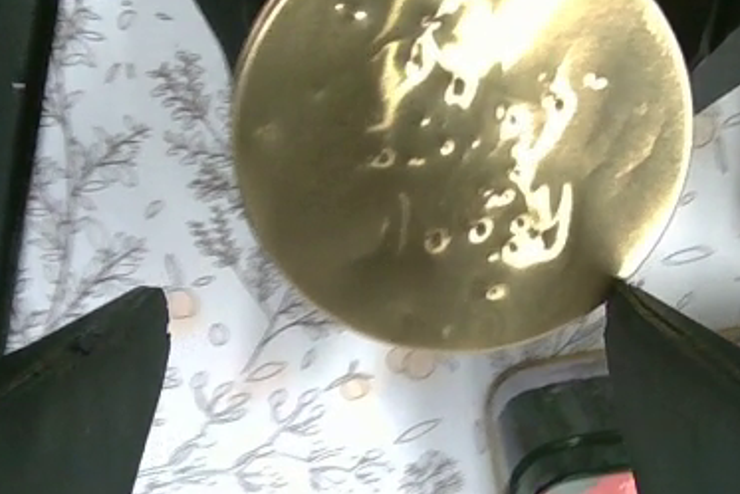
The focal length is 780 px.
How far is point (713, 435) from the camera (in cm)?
9.8
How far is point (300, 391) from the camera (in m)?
0.226
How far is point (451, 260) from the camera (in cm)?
14.3
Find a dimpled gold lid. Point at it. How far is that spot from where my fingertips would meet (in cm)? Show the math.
Where the fingertips would meet: at (384, 305), depth ≈ 14.9 cm
Dimpled gold lid: at (463, 102), depth ≈ 13.4 cm
Forward = object depth − fingertip depth = 13.4 − 14.9 = -1.5 cm
Right of the fingertips ≈ 1.4 cm
Down from the fingertips ≈ -3.7 cm
Distance = √(forward² + right² + down²) = √((-1.5)² + 1.4² + (-3.7)²) = 4.2 cm
